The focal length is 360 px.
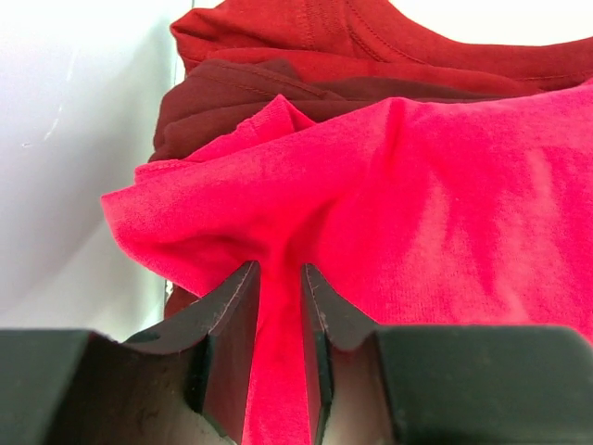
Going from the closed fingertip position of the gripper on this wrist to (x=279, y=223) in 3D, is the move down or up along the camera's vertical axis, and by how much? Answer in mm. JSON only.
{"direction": "up", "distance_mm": 19}

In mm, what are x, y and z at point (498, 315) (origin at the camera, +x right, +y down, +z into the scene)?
(89, 38, 154)

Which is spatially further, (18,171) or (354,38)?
(354,38)

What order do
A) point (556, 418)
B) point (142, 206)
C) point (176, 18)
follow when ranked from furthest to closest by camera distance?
point (176, 18) > point (142, 206) > point (556, 418)

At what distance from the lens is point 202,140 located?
0.510 feet

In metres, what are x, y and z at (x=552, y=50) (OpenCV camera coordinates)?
(0.135, -0.092, 0.186)

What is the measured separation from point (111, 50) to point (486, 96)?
188 millimetres

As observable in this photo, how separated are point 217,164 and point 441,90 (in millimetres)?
117

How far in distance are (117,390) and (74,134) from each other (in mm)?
168

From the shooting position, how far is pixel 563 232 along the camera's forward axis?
140 millimetres

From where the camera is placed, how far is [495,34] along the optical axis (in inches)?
7.49

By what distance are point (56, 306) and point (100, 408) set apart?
0.18 metres

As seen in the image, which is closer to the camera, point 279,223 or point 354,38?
point 279,223

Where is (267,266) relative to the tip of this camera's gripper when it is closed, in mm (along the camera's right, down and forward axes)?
(-6, 0, 13)

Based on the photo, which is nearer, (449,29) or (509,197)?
(509,197)

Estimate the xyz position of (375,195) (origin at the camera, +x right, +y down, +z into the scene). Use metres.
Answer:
(0.036, -0.015, 0.159)

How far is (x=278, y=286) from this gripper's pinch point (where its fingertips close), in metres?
0.02

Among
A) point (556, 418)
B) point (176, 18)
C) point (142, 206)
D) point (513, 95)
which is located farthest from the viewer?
point (176, 18)

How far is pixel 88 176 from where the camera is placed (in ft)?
0.61

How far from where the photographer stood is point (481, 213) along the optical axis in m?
0.15

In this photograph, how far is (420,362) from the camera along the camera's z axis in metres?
0.03

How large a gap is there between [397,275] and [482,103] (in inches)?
3.07

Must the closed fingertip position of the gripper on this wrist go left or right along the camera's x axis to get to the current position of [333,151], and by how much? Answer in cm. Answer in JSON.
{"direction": "right", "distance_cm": 2.1}

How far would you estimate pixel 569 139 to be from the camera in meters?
0.13

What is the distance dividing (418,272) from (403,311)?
18mm

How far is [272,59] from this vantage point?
17.9cm

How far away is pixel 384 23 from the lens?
19.4cm
